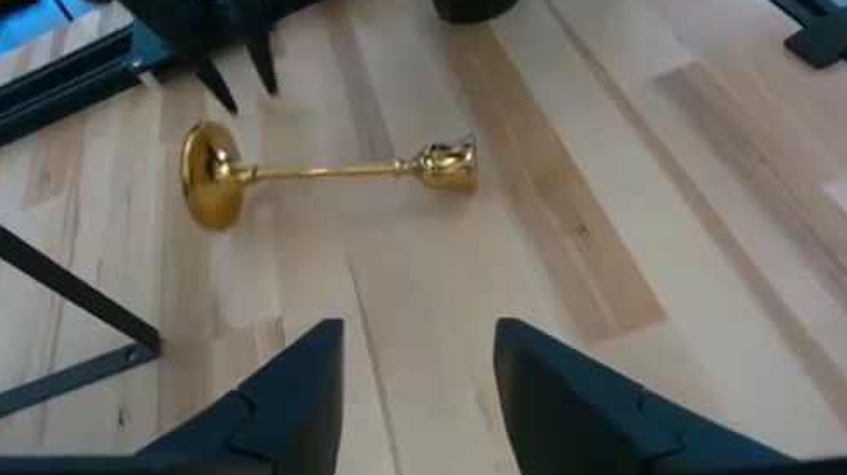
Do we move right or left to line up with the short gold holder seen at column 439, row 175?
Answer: Right.
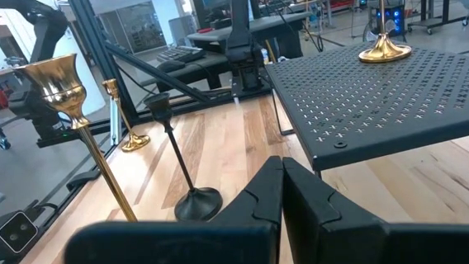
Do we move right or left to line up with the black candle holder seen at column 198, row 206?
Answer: Left.
